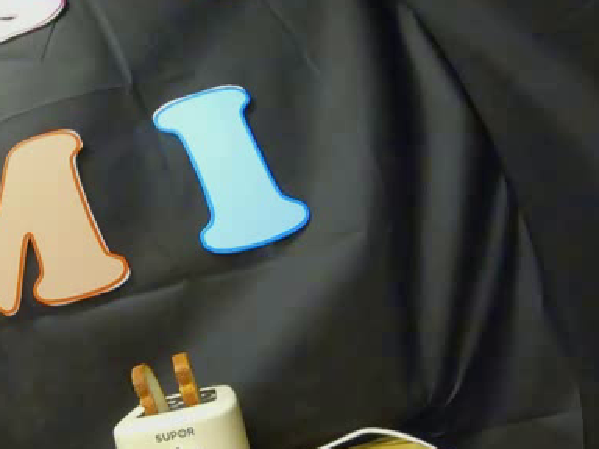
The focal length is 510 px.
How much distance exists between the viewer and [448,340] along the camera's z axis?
69.4 centimetres

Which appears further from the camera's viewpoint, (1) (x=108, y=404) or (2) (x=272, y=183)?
(2) (x=272, y=183)

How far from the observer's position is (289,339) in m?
0.69

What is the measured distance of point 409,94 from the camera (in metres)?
0.82

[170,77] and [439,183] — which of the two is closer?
[439,183]

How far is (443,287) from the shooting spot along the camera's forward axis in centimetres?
71.0

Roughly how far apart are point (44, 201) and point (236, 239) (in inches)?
12.58

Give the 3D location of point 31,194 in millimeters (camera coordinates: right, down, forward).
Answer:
(-428, -72, 743)

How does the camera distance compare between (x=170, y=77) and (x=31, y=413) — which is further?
(x=170, y=77)

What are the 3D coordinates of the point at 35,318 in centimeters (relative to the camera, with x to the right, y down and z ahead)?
(-39.8, 15.6, 66.5)

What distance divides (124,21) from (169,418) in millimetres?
906

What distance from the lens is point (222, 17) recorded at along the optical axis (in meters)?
0.94

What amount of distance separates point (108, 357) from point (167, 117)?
473 millimetres

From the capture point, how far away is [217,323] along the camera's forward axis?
709 mm

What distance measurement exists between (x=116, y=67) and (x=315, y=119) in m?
0.39

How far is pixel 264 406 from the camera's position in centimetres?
65.7

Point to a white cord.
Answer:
(401, 435)

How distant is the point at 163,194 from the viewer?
0.78 m
